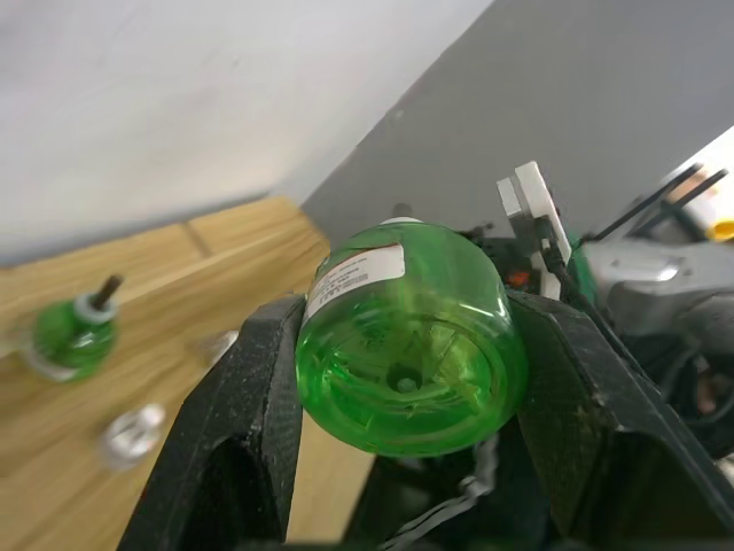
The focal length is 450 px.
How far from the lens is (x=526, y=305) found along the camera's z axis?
0.08m

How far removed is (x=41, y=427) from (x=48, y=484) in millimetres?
31

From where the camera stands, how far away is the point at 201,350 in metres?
0.35

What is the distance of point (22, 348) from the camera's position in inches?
10.29

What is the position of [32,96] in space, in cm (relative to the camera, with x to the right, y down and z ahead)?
(-15.7, -8.2, 21.2)

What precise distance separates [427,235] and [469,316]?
0.03 m

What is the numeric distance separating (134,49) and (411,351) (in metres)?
0.24

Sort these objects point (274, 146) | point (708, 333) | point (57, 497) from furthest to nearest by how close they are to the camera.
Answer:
point (274, 146) → point (708, 333) → point (57, 497)

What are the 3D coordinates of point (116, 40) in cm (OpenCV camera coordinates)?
(-12.3, -11.3, 22.2)

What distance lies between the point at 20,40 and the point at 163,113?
0.376 feet

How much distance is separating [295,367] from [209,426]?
0.03 metres

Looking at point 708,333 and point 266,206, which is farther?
point 266,206

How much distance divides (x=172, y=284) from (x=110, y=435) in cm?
15.3

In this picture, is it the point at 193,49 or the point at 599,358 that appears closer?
the point at 599,358

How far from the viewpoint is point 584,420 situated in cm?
6.3

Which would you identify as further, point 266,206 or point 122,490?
point 266,206

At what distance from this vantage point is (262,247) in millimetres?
519

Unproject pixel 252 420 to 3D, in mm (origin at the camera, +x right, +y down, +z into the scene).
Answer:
(-15, 20, 61)

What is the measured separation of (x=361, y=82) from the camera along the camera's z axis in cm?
55.9

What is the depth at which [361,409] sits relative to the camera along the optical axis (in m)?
0.09

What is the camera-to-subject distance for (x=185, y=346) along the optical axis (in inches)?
13.64

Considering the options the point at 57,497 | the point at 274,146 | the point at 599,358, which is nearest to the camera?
the point at 599,358

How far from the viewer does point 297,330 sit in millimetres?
92
